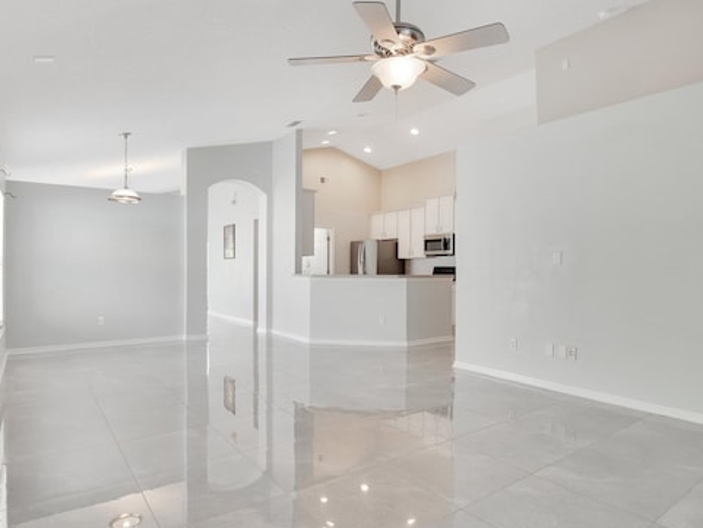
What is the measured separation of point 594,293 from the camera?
4355mm

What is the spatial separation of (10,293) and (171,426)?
14.0ft

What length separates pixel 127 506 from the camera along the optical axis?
7.61ft

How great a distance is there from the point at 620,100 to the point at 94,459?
5.19 meters

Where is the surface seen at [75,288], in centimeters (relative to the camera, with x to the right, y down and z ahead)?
(-391, 35, 678)

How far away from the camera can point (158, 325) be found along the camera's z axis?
24.7 feet

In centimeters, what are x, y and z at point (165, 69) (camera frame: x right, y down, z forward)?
(-176, -184, 460)

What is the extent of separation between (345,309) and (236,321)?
4.05 m

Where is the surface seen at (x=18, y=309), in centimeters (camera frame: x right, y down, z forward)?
(-442, 60, 633)

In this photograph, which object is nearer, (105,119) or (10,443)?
(10,443)

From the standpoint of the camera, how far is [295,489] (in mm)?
2512

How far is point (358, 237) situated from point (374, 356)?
4689mm

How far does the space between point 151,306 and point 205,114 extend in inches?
124

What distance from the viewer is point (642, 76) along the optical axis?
447cm

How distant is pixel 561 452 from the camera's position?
3.07m

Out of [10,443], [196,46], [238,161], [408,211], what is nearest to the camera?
[10,443]

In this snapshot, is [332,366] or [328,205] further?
[328,205]

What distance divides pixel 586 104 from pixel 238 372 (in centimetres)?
457

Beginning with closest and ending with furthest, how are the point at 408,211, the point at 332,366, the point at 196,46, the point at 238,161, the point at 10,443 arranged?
the point at 10,443 < the point at 196,46 < the point at 332,366 < the point at 238,161 < the point at 408,211

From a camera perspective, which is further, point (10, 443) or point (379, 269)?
point (379, 269)

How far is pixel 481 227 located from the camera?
5.37 meters

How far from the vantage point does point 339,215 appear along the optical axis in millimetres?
10418

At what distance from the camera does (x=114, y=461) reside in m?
2.88
